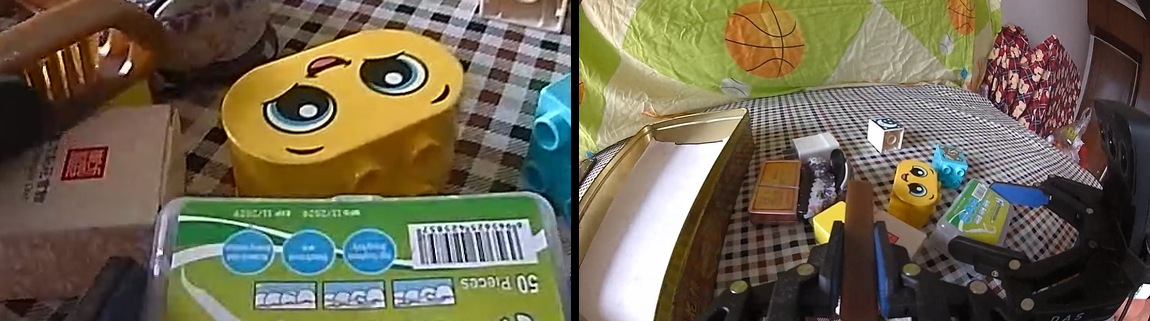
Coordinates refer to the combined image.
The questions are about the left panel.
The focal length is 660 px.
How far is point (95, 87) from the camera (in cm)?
15.3
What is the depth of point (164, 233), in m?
0.116
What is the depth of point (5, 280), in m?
0.137
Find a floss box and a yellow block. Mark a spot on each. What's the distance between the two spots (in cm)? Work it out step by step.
Floss box: at (363, 319), depth ≈ 10.5 cm
Yellow block: at (340, 107), depth ≈ 15.4 cm
Offset across the image ≈ 3.4 cm
Depth offset = 15.4 − 10.5 = 4.9 cm
Total distance = √(offset across the image² + depth offset²) = √(3.4² + 4.9²) = 6.0 cm
